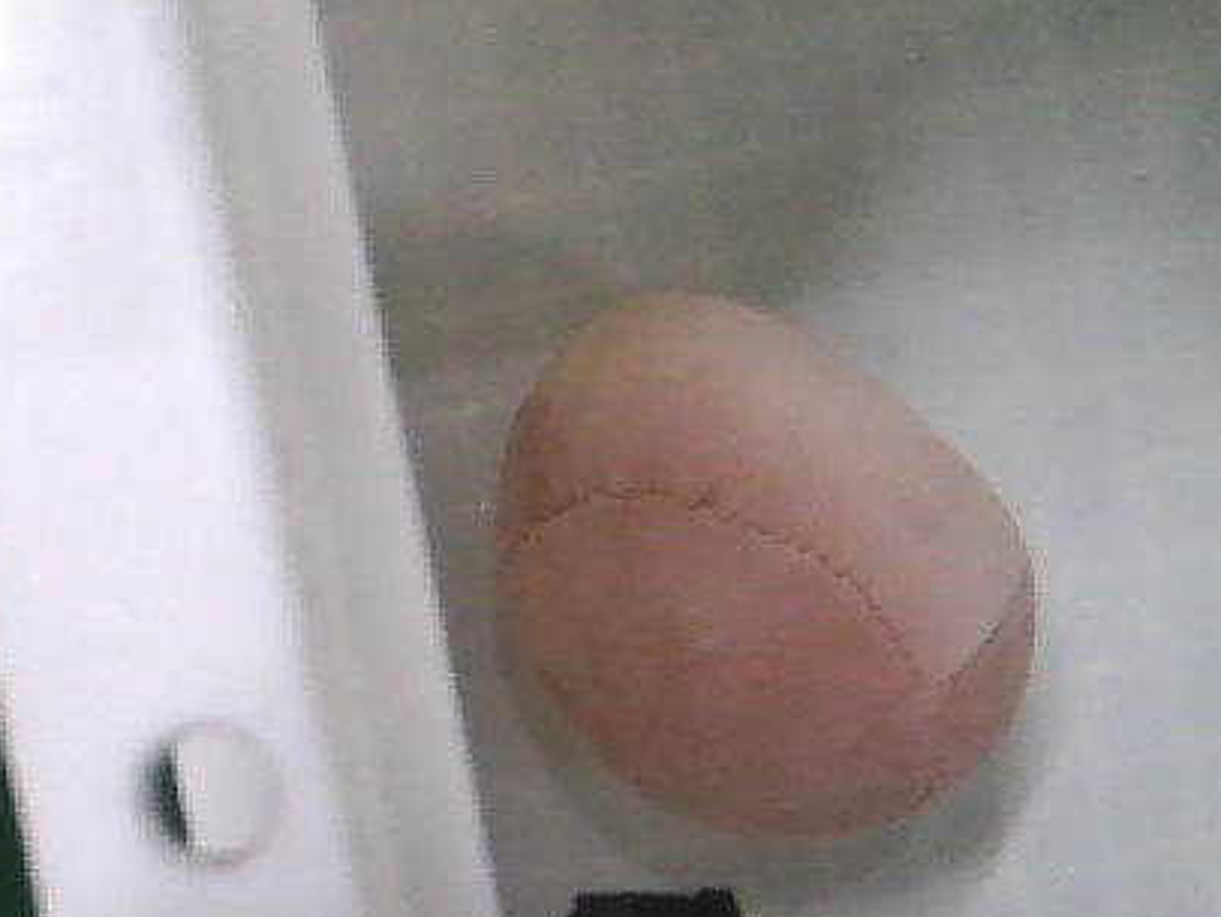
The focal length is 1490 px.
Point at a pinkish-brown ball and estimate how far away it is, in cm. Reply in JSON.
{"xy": [765, 575], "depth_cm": 20.4}
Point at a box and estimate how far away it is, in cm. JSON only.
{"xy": [181, 575], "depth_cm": 6.8}
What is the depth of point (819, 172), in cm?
27.9
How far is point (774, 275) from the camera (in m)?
0.280
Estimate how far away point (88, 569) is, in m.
0.069
